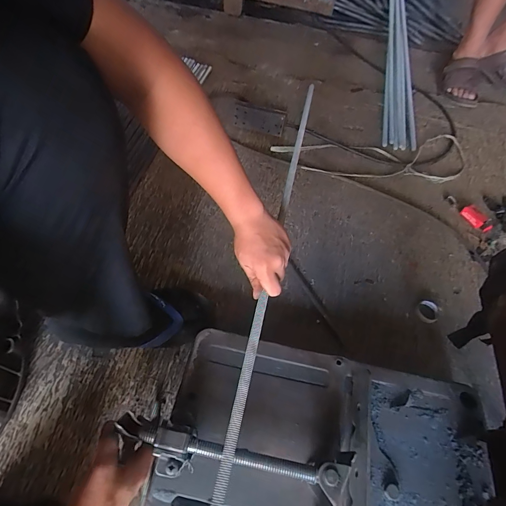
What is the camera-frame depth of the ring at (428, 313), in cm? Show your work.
Edge pixels: (427, 300), (427, 323)
Actual size across the view ≈ 4.5 cm
Size in the image = 323 - 300 = 23 px
Focal length ≈ 320 px
Distance from the camera = focal length × actual size / size in the image = 320 × 4.5 / 23 = 62.6 cm
